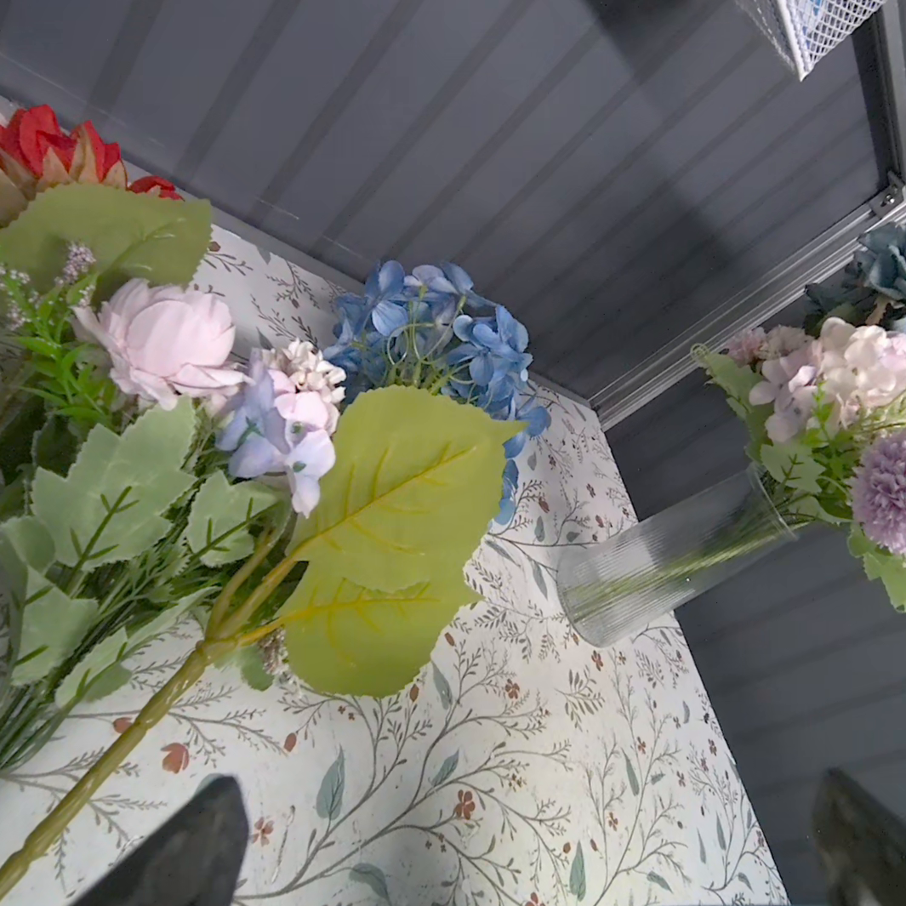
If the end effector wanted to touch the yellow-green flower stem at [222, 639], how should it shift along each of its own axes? left: 120 mm; down: 70 mm; forward: 119 mm
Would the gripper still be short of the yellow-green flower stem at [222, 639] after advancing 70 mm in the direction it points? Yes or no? yes
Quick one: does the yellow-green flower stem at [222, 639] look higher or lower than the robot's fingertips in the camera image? higher
